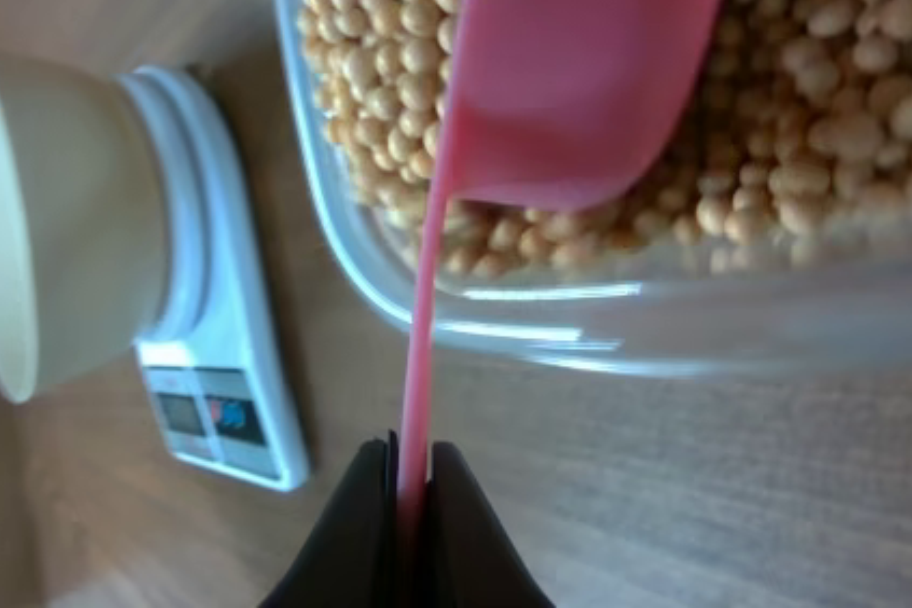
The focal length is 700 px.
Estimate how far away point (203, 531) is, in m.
0.452
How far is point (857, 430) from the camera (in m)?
0.146
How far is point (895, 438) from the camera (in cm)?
14.0
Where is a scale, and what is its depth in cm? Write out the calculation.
Location: (210, 350)
Edge pixels: (145, 67), (238, 477)
Size in the image = √((238 − 145)² + (477 − 67)²) = 420 px
Actual size ≈ 21.2 cm
Distance = focal length × actual size / size in the image = 700 × 21.2 / 420 = 35.3 cm
